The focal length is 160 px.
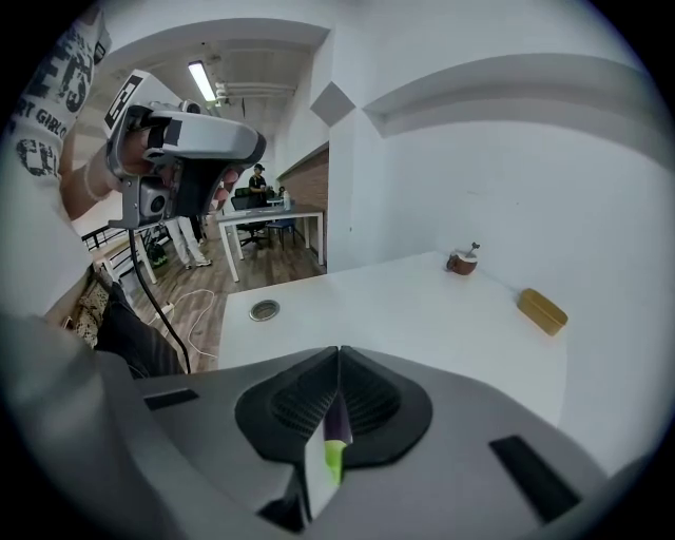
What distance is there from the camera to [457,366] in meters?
0.214

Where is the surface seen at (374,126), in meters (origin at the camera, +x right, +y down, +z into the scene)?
(0.213, -0.890, 0.787)

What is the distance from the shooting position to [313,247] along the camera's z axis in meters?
2.868

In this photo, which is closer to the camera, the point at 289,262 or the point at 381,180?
the point at 381,180

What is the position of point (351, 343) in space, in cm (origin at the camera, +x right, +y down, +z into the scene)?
(2.0, 13.6, 27.0)

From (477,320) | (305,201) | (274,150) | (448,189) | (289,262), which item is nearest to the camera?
(477,320)

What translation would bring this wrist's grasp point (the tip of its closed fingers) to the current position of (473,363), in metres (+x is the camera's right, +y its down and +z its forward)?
(0.248, 0.121, 0.107)

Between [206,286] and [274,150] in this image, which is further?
[274,150]

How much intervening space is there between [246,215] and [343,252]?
1301mm

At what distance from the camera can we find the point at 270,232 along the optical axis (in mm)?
3830

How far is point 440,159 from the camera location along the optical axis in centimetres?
56.9

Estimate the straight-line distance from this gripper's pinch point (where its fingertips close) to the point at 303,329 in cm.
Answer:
21.0

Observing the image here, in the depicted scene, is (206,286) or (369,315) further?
(206,286)

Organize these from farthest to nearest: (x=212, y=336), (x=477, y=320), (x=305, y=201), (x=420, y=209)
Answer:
1. (x=305, y=201)
2. (x=212, y=336)
3. (x=420, y=209)
4. (x=477, y=320)

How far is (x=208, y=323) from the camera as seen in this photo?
4.166 feet

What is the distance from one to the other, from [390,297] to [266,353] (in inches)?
11.97

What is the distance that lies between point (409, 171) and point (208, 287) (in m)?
2.535

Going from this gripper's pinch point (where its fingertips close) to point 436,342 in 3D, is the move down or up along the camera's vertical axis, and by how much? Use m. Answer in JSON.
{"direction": "down", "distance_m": 0.091}

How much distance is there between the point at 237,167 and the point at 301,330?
277mm

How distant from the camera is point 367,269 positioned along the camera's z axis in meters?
0.520

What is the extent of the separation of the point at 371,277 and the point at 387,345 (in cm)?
23.5

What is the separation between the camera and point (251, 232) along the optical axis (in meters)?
3.048

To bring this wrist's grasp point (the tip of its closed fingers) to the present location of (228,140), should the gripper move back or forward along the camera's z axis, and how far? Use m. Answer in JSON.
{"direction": "back", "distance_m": 0.024}

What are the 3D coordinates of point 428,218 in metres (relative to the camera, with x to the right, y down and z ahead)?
(0.435, -0.245, 0.712)

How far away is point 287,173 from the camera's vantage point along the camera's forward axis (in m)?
3.855

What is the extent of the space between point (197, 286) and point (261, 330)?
2397 millimetres

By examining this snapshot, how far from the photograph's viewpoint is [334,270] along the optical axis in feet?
4.698
